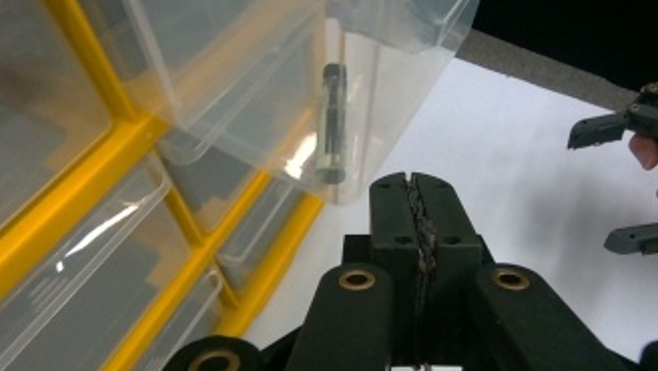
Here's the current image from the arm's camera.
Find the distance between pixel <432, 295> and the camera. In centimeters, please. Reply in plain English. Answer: Pixel <432, 295> lies at roughly 8.2 centimeters from the camera.
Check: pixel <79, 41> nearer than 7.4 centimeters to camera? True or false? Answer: False
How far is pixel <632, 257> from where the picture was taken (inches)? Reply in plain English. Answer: Pixel <632, 257> lies at roughly 14.2 inches from the camera.
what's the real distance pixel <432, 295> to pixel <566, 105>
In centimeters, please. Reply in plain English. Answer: Pixel <432, 295> and pixel <566, 105> sit about 47.2 centimeters from each other.
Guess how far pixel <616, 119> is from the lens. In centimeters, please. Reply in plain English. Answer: The estimated depth of pixel <616, 119> from the camera is 29.4 centimeters.
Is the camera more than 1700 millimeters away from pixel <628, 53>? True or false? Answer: False
